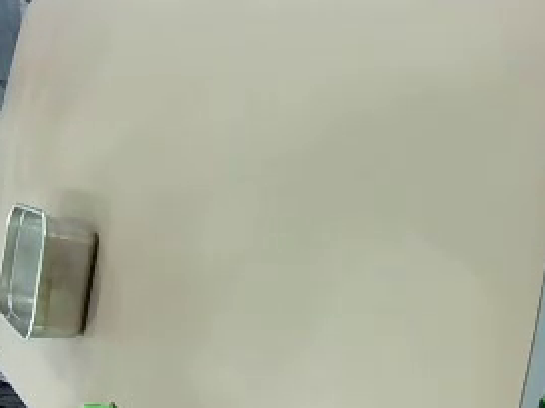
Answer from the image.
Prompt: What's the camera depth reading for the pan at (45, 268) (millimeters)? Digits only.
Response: 660

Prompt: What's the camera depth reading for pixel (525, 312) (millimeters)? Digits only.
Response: 275

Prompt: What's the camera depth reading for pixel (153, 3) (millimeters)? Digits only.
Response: 689

